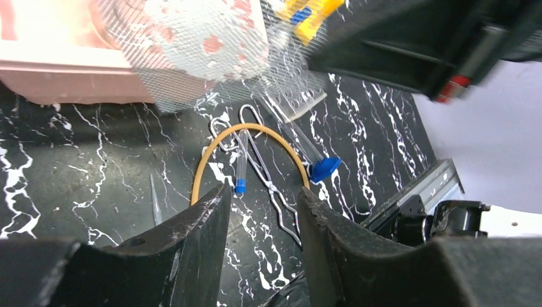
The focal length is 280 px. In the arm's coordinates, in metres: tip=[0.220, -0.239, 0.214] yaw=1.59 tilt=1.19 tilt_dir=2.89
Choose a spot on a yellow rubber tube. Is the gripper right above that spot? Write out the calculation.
Yellow rubber tube: pixel (255, 126)
Going straight down, the gripper lands at: (167, 207)
Gap right in the picture ≈ 0.106 m
Gap up in the picture ≈ 0.114 m
Picture right, in the arm's axes = (cos(yaw), sin(yaw)) = (cos(1.59), sin(1.59)) = (-0.019, 1.000)
Picture up, in the arm's axes = (-sin(yaw), cos(yaw)) = (-1.000, -0.019)
Move = gap right × picture right + gap up × picture up = 0.106 × (-0.019, 1.000) + 0.114 × (-1.000, -0.019) = (-0.116, 0.104) m
Target = tip + move = (0.220, -0.239) + (-0.116, 0.104) = (0.104, -0.135) m
Length of the move = √((-0.116)² + 0.104²) = 0.156 m
Lined up (within 0.02 m)? 0.156 ≥ 0.02, so no
